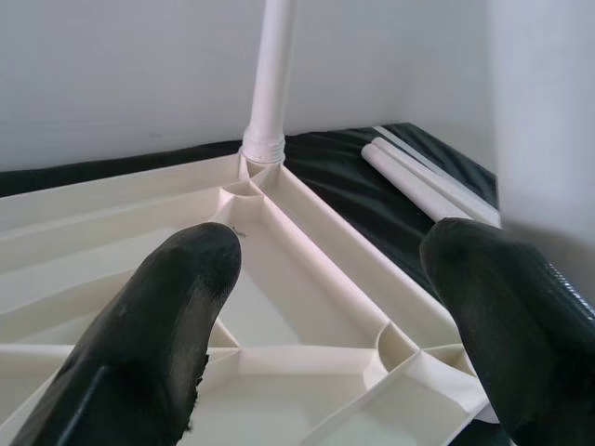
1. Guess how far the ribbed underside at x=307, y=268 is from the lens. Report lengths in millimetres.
It's roughly 347 millimetres from the lens.
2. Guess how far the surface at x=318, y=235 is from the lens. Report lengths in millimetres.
It's roughly 384 millimetres from the lens.
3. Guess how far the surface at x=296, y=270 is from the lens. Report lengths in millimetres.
It's roughly 346 millimetres from the lens.
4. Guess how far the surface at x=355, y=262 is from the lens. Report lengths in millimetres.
It's roughly 355 millimetres from the lens.
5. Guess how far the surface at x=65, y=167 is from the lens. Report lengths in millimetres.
It's roughly 378 millimetres from the lens.
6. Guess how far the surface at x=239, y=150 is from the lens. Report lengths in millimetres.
It's roughly 438 millimetres from the lens.
